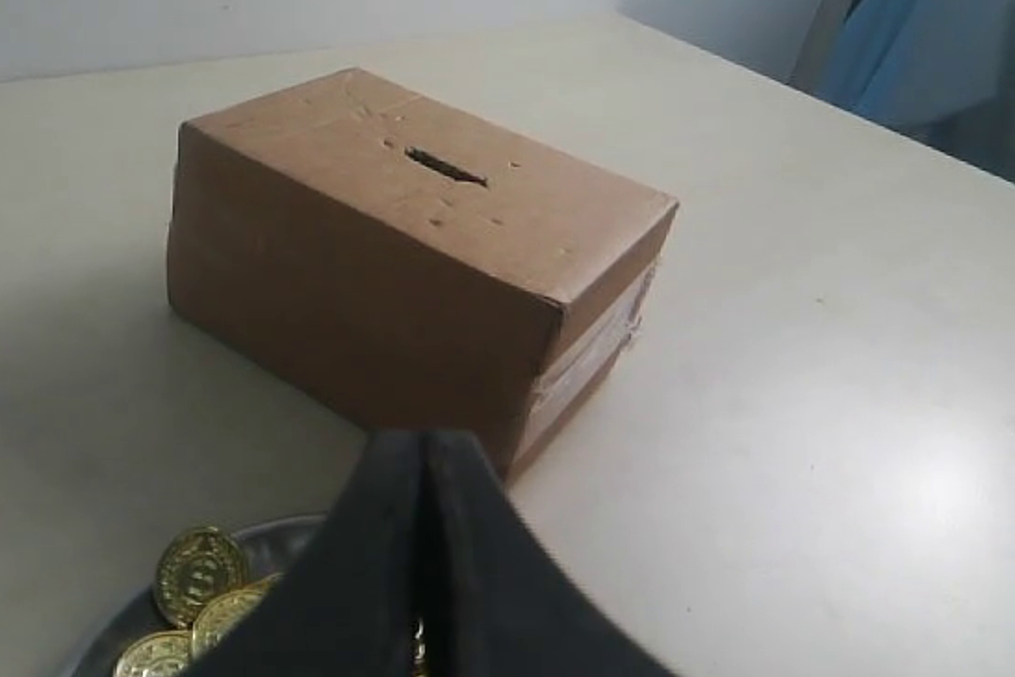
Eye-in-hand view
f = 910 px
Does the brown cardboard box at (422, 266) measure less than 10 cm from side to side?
no
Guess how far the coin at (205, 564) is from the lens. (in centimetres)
Approximately 31.6 cm.
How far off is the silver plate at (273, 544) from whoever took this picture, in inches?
13.2 in or so.
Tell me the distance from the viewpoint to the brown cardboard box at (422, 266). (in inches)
It's about 14.1 in away.
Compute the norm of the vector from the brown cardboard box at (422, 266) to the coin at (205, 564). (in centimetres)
About 13.3 cm apart.
